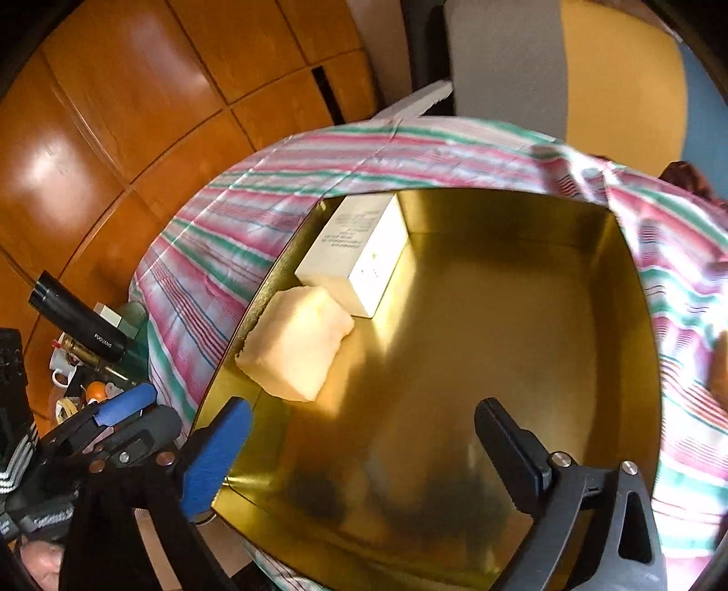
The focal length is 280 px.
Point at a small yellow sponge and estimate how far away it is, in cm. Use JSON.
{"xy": [294, 341], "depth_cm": 17.3}
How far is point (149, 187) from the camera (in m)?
0.524
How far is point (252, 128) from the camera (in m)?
0.695
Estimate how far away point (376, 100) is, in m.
0.990
